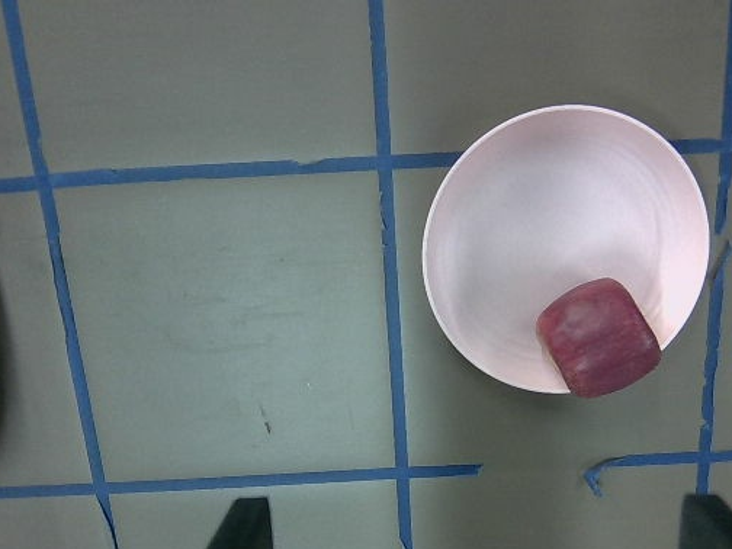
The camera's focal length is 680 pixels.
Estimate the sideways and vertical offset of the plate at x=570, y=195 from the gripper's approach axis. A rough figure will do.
8 cm to the right and 8 cm up.
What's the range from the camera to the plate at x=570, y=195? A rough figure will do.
48 cm.
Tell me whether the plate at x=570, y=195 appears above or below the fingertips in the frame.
Above.
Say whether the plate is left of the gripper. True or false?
False.
